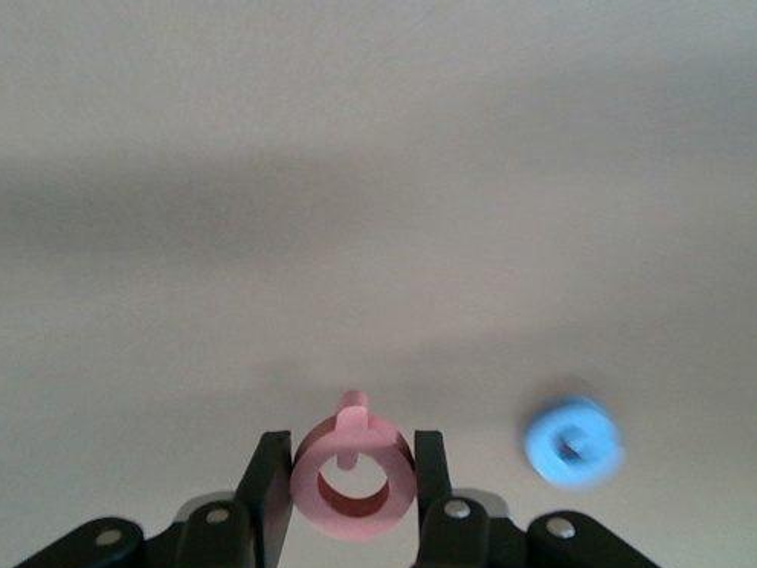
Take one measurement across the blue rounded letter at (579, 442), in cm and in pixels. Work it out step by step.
Real size ~ 3.2 cm
Opposite edges: (533, 467), (614, 424)
Size in pixels = sqrt((614 - 533)**2 + (467 - 424)**2) = 92 px
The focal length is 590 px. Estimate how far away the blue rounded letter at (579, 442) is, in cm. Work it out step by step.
Distance = focal length * real size / size in pixels = 590 * 3.2 / 92 = 20.5 cm
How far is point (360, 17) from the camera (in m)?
0.168
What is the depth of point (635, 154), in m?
0.185
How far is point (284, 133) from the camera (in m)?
0.177
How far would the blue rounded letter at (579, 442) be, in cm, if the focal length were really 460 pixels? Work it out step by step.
Distance = focal length * real size / size in pixels = 460 * 3.2 / 92 = 16.0 cm
